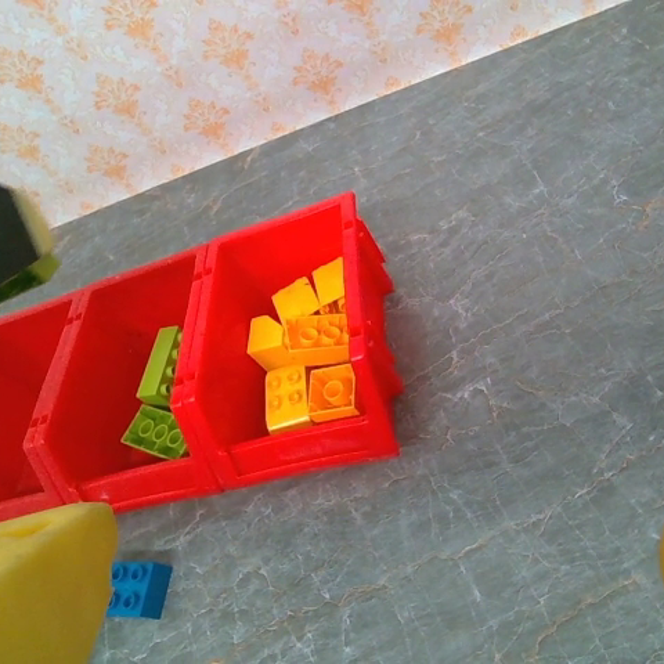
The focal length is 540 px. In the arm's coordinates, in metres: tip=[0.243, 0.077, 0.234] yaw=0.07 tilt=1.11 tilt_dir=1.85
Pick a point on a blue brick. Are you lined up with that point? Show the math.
Blue brick: pixel (139, 581)
Going straight down, the gripper lands at: (565, 642)
Offset right in the image ≈ -0.259 m
Offset up in the image ≈ 0.040 m
Image right, in the arm's axes = (cos(yaw), sin(yaw)) = (cos(0.07), sin(0.07)) = (0.998, 0.070)
Image up, in the arm's axes = (-sin(yaw), cos(yaw)) = (-0.070, 0.998)
Move = offset right * image right + offset up * image up = -0.259 * (0.998, 0.070) + 0.040 * (-0.070, 0.998) = (-0.261, 0.022) m
New position = tip + move = (0.243, 0.077) + (-0.261, 0.022) = (-0.018, 0.099) m
Length of the move = sqrt((-0.261)^2 + 0.022^2) = 0.262 m
Lined up (within 0.02 m)? 0.262 >= 0.02, so no
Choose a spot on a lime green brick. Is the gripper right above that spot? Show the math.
Lime green brick: pixel (157, 383)
Going straight down, the gripper lands at: (565, 642)
Offset right in the image ≈ -0.266 m
Offset up in the image ≈ 0.176 m
Image right, in the arm's axes = (cos(yaw), sin(yaw)) = (cos(0.07), sin(0.07)) = (0.998, 0.070)
Image up, in the arm's axes = (-sin(yaw), cos(yaw)) = (-0.070, 0.998)
Move = offset right * image right + offset up * image up = -0.266 * (0.998, 0.070) + 0.176 * (-0.070, 0.998) = (-0.278, 0.157) m
New position = tip + move = (0.243, 0.077) + (-0.278, 0.157) = (-0.035, 0.234) m
Length of the move = sqrt((-0.278)^2 + 0.157^2) = 0.319 m
Lined up (within 0.02 m)? 0.319 >= 0.02, so no
